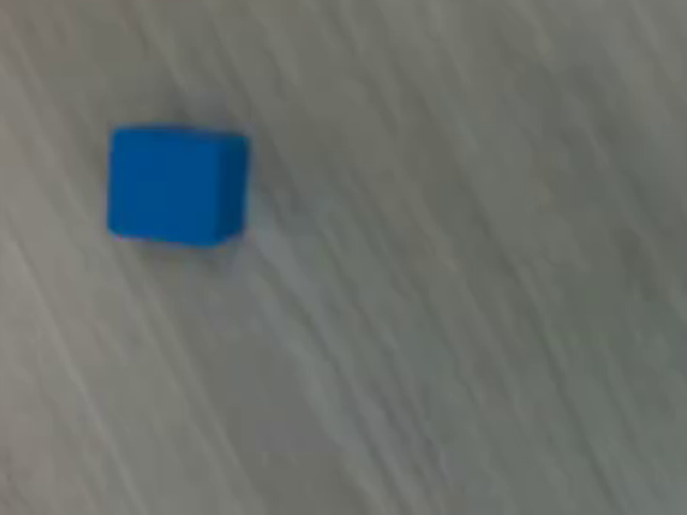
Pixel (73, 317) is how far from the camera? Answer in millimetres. 306 mm
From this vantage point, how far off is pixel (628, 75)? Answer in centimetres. 26.4 cm
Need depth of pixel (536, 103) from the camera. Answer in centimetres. 27.0 cm
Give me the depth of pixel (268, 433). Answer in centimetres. 30.1 cm
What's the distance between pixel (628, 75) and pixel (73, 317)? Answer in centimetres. 15.4 cm
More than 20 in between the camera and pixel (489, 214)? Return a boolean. False
